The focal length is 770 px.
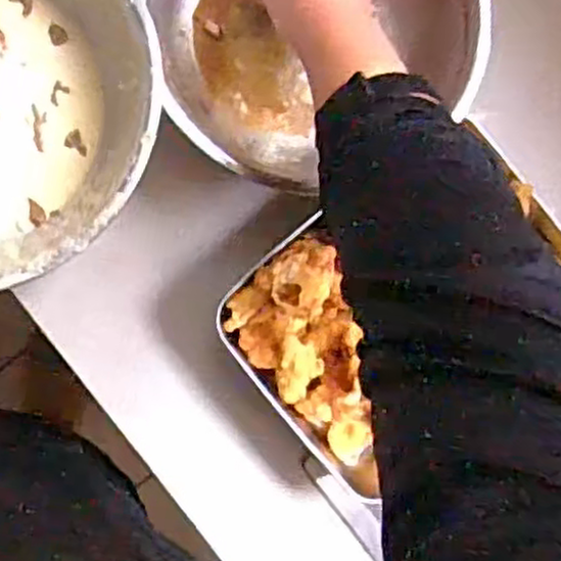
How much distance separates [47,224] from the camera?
0.527 m

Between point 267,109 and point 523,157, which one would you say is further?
point 523,157

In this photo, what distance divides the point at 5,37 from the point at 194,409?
30.4 centimetres

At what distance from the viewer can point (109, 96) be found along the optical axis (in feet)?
1.735

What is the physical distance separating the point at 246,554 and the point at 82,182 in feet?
0.959

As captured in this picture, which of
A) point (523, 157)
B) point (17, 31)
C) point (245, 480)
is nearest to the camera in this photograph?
point (17, 31)

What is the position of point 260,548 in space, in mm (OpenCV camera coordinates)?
(-16, 192, 563)

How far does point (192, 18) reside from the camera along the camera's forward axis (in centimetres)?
56.5

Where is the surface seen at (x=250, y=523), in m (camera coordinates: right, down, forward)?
(-0.023, 0.176, 0.567)

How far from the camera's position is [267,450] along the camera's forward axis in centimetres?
57.4

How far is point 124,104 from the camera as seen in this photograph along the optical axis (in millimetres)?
516

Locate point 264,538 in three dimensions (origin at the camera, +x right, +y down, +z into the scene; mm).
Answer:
(-13, 185, 564)

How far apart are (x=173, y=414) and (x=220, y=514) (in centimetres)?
7.9

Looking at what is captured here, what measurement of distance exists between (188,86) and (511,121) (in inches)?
12.59

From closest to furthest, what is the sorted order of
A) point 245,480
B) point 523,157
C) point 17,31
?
point 17,31 → point 245,480 → point 523,157

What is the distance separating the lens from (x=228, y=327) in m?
0.566

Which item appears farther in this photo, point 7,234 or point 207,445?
point 207,445

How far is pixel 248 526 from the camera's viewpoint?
1.858 feet

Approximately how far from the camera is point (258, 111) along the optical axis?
583 millimetres

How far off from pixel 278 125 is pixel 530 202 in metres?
0.195

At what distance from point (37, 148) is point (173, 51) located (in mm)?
125

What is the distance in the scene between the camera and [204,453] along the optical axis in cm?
57.6
